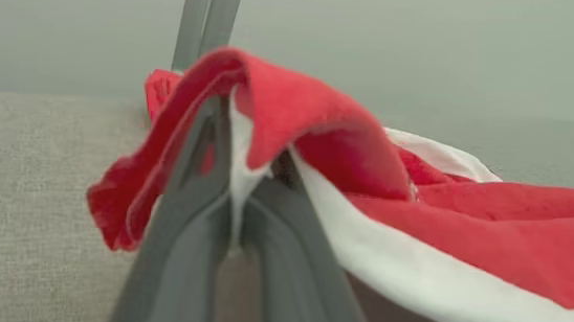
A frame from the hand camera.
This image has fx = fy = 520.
- I'd like the distance from the camera to the garment at (489, 239). A rough figure will do.
- 165 mm
- I'd like the distance from the camera to point (406, 50). A rough figure will do.
- 826 mm
- I'd like the distance from the camera to point (546, 0). A rough figure will do.
- 864 mm
- I'd like the distance from the camera to point (114, 118). A rough figure will do.
- 355 mm
- I'd like the distance from the camera to point (18, 203). A rough figure will do.
- 259 mm
- I'd like the distance from the camera to point (56, 246). A rough figure will do.
- 246 mm
